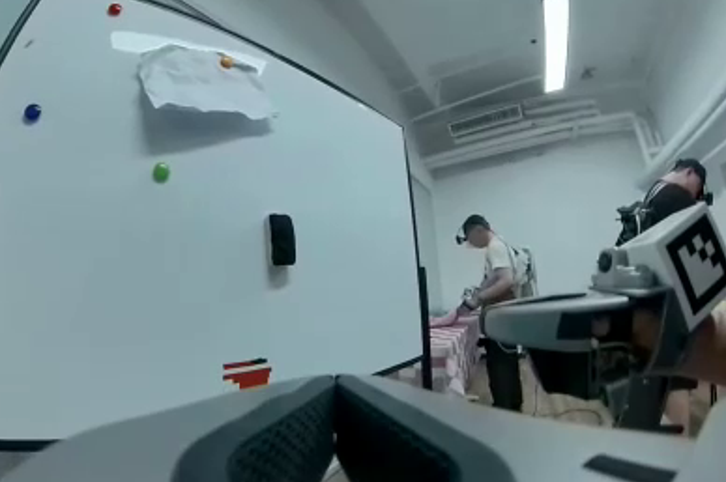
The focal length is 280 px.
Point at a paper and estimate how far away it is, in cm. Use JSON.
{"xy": [199, 77], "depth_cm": 53.5}
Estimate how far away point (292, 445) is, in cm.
7.8
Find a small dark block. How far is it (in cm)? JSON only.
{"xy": [283, 240], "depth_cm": 57.5}
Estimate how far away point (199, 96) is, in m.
0.51
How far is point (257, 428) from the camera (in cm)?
6.9
